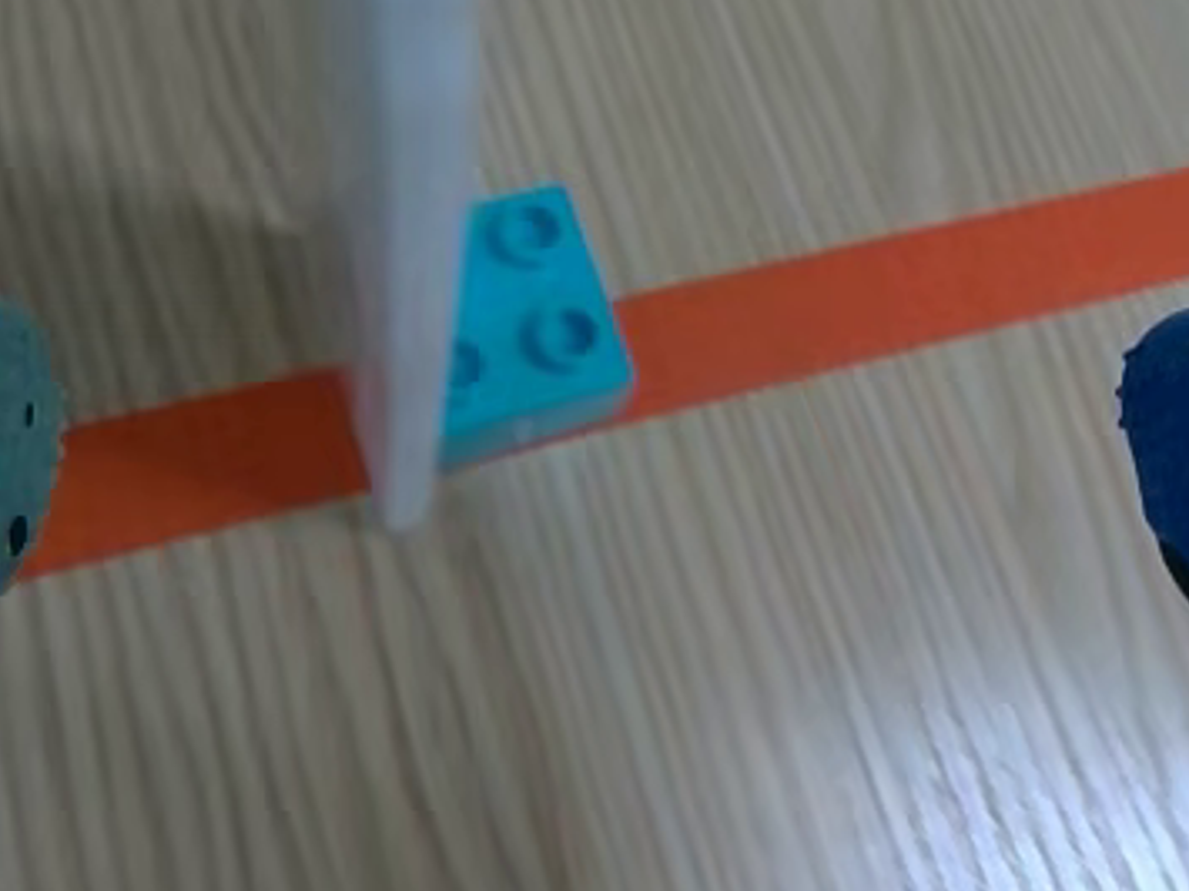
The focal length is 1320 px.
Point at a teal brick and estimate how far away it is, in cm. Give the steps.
Position in the image: (534, 313)
Opposite edges: (472, 209), (544, 436)
Span in the image = √((544 − 472)² + (436 − 209)²) = 238 px
True span ≈ 3.4 cm
Distance from the camera = focal length × true span ÷ span in the image = 1320 × 3.4 ÷ 238 = 18.9 cm
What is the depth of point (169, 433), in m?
0.19
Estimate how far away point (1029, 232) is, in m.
0.23
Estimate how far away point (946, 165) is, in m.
0.23
